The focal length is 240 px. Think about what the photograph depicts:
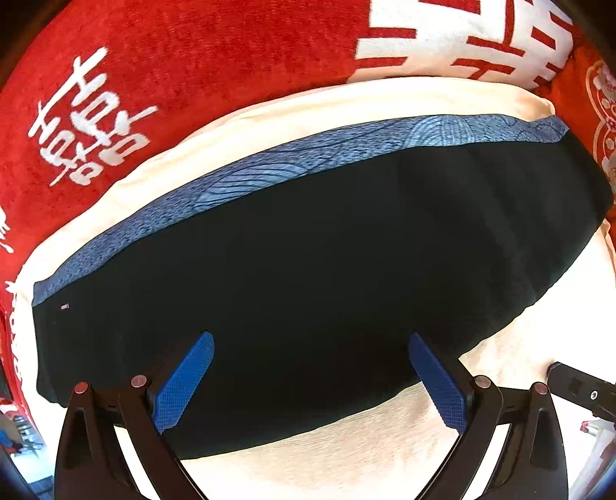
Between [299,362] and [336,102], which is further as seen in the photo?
[336,102]

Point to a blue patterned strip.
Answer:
(308, 154)

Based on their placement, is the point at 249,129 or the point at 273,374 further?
the point at 249,129

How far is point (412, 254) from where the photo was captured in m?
0.131

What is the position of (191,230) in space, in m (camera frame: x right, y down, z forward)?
(-0.083, -0.022, 0.153)

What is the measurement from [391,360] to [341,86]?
0.221 m

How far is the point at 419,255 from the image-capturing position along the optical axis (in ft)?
0.427

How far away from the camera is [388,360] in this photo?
0.375ft

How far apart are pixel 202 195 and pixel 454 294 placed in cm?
17.8

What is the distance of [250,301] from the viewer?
0.136 m

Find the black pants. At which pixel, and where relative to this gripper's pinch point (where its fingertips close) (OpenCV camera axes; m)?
(308, 277), offset (0.000, -0.025, 0.005)

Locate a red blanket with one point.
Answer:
[173,58]

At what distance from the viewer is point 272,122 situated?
17.4 centimetres

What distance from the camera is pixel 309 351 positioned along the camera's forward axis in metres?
0.124

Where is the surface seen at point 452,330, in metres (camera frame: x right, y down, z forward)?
(0.081, 0.039, 0.113)

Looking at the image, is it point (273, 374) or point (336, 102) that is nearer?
point (273, 374)

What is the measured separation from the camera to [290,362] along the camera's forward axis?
0.405ft

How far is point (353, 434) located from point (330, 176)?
176 mm

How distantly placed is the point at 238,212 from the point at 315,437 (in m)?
0.163

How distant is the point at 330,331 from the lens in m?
0.126
